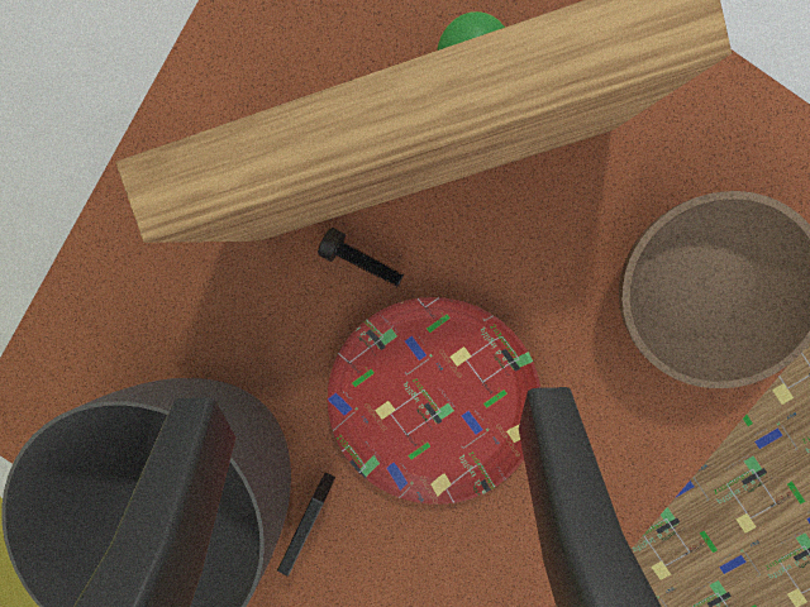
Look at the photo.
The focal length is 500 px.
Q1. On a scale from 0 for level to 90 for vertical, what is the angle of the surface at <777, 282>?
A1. 53°

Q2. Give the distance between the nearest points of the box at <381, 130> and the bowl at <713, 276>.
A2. 0.05 metres

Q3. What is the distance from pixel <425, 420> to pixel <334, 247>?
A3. 0.12 metres

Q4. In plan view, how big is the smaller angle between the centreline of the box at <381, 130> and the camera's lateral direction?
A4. 17°

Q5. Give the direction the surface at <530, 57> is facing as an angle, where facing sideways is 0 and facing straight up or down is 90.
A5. 90°

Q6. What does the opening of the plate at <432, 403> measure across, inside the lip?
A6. 0.13 metres

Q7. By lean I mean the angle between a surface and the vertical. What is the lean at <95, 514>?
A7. 10°

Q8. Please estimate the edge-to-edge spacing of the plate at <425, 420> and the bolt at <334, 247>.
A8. 0.01 metres

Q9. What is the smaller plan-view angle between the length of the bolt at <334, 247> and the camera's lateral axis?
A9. 27°

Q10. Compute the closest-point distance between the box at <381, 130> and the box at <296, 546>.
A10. 0.15 metres

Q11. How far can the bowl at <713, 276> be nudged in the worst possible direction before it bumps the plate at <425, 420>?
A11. 0.05 metres

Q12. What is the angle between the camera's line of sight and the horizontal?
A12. 81°

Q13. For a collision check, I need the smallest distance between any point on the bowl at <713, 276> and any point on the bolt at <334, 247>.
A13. 0.12 metres

